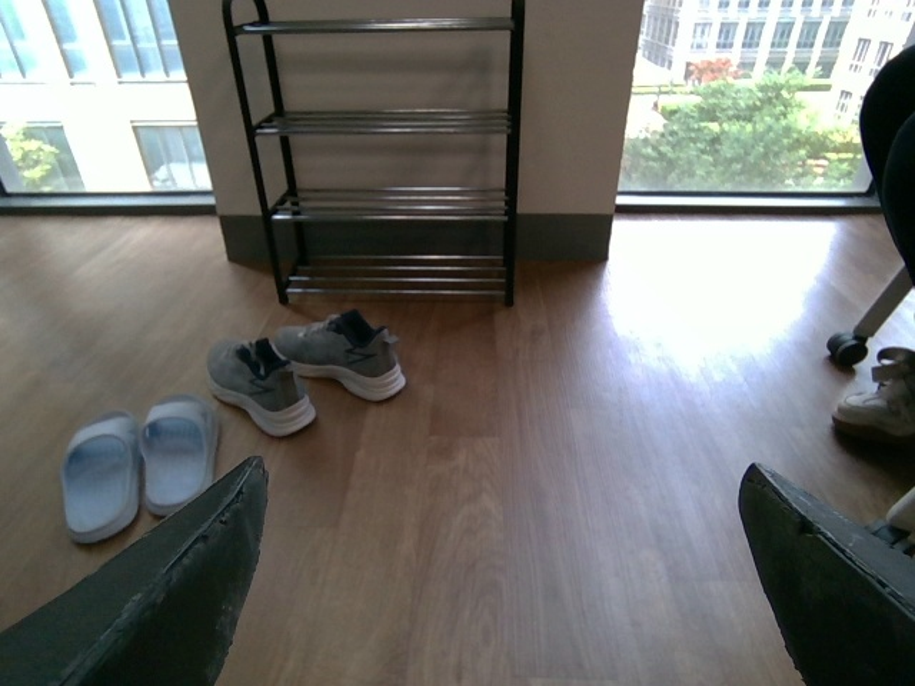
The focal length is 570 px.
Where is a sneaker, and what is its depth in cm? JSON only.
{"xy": [340, 349], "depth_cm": 94.3}
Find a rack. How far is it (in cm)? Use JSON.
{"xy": [421, 275], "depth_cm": 137.4}
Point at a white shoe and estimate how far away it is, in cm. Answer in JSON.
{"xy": [881, 415], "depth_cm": 84.1}
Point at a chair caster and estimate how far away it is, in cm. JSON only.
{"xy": [847, 346], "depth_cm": 103.6}
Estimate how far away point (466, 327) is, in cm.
117.1
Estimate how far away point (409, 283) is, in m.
1.34
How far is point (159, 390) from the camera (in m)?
0.99
